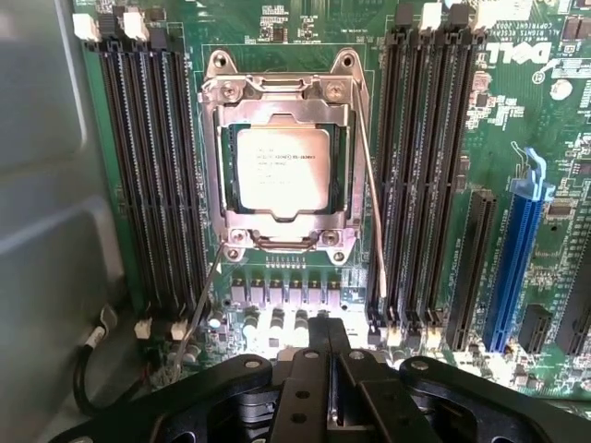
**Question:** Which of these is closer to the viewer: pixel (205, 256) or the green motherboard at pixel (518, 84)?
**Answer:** I'd say the green motherboard at pixel (518, 84).

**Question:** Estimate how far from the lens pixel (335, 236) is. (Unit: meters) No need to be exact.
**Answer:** Around 0.18 metres.

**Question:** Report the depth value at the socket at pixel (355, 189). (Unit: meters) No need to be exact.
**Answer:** Roughly 0.17 metres from the viewpoint.

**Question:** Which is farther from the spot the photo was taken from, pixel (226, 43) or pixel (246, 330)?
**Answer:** Pixel (246, 330), I'd say.

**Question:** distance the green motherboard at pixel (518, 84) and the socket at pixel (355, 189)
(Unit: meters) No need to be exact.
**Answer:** The distance is about 0.08 metres.

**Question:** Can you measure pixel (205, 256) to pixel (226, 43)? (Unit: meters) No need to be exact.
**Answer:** 0.10 metres or so.

